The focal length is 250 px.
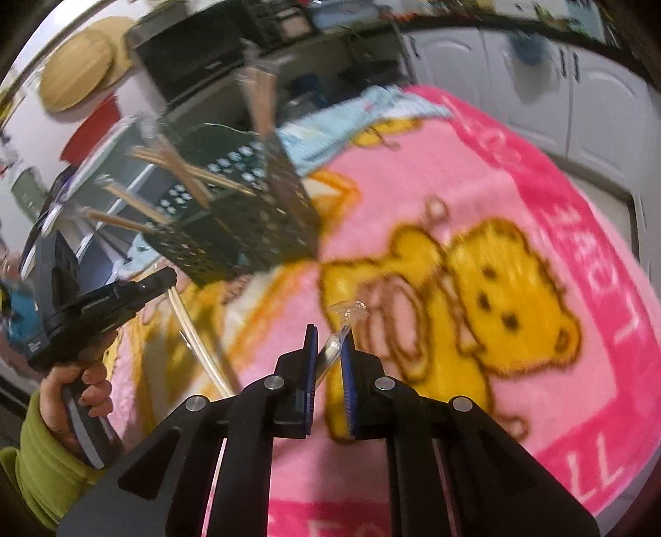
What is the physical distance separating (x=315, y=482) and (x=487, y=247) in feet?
0.761

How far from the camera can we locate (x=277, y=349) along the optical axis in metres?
0.212

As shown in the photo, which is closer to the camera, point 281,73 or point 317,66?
point 281,73

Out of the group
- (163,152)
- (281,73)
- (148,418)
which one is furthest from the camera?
(281,73)

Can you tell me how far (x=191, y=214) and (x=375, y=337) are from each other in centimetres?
21.0

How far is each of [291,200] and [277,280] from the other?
0.283ft

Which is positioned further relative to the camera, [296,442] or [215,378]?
[215,378]

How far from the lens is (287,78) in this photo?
989mm

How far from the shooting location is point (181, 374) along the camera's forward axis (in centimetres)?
23.6

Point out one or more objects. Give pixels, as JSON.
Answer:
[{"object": "pink cartoon blanket", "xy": [537, 174]}]

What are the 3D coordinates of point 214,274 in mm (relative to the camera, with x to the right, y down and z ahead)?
(-138, 4, 287)

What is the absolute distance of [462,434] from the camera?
5.3cm

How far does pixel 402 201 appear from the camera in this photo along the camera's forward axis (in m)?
0.255

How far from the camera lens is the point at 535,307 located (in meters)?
0.144

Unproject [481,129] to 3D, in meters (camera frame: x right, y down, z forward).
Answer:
(0.228, -0.212, 0.284)

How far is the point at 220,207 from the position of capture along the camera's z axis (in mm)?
204

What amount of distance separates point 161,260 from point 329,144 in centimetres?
37.0

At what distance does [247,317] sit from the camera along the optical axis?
24.6cm
